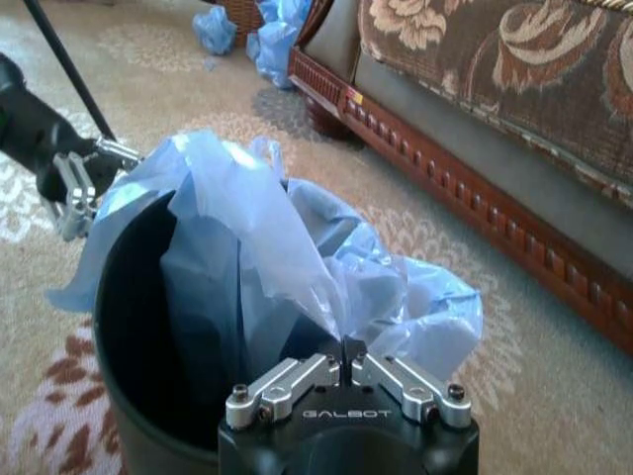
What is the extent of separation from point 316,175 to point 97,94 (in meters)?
0.638

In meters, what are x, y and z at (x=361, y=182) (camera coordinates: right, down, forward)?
(0.119, -0.128, 0.902)

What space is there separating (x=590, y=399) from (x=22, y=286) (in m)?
0.962

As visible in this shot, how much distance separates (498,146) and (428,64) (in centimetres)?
19.0

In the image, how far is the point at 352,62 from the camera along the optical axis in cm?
86.0

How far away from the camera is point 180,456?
16.2 centimetres

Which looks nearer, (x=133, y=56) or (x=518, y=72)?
(x=518, y=72)

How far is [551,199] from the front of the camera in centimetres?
60.0

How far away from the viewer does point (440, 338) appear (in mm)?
236

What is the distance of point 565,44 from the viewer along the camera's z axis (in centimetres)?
47.7

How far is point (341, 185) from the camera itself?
0.877m

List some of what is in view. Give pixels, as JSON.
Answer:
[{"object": "bin", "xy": [129, 328]}, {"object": "bag", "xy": [267, 237]}]

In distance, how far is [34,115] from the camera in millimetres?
297

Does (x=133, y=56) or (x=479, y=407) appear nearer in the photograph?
(x=479, y=407)

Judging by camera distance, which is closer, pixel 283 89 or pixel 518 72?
pixel 518 72

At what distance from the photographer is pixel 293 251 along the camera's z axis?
228 mm

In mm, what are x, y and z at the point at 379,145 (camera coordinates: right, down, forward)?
(159, -193, 849)
